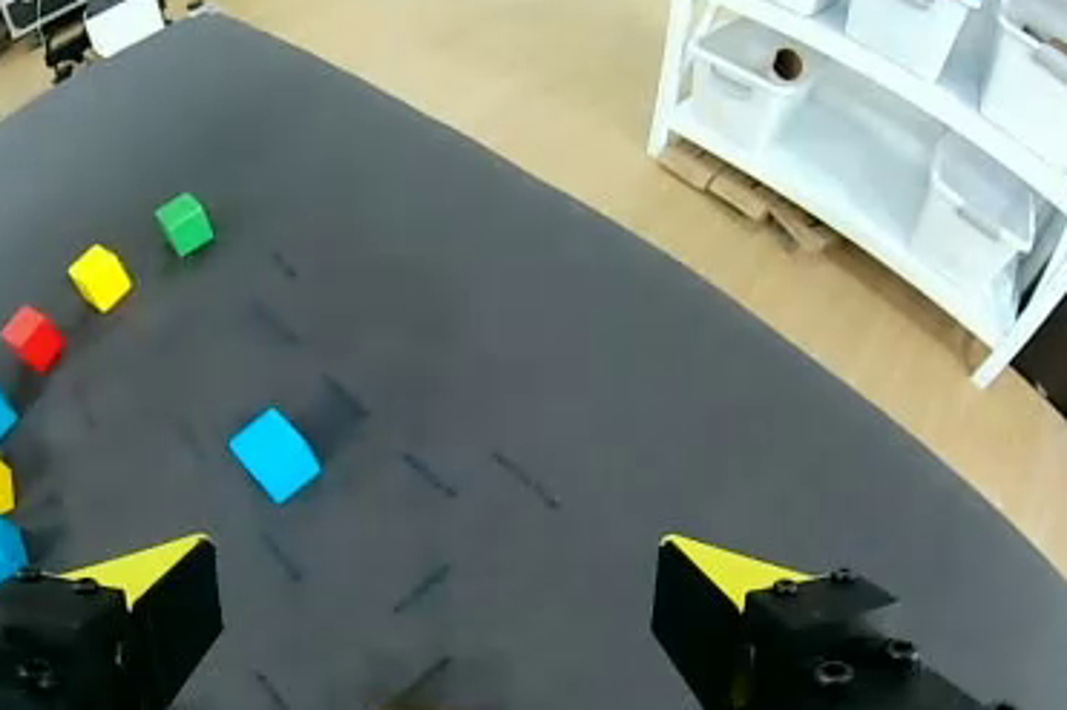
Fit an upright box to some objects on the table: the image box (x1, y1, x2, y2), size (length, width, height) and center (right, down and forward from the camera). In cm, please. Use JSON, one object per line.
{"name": "blue cube", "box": [230, 408, 322, 506], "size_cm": [3.3, 3.0, 2.9], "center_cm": [-12.5, 5.5, 28.1]}

